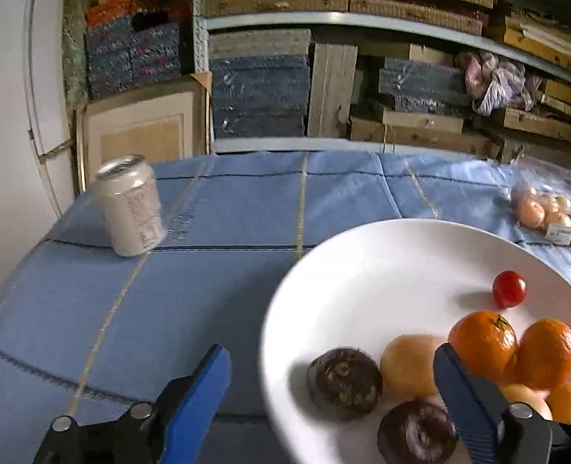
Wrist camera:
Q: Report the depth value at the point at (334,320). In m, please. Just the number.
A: 0.202
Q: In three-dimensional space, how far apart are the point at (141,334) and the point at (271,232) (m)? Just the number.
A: 0.161
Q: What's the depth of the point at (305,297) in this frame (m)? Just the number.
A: 0.202
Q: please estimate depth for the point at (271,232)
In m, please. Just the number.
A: 0.314
